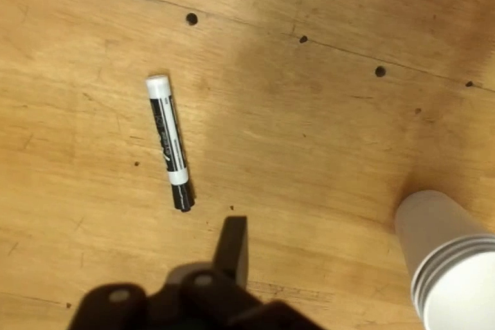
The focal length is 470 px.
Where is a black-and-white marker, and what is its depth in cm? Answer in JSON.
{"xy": [171, 144], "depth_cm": 39.1}
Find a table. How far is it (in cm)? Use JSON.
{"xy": [65, 128], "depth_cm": 40.0}
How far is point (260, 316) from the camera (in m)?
0.094
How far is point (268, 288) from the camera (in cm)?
46.7
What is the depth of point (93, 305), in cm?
10.4
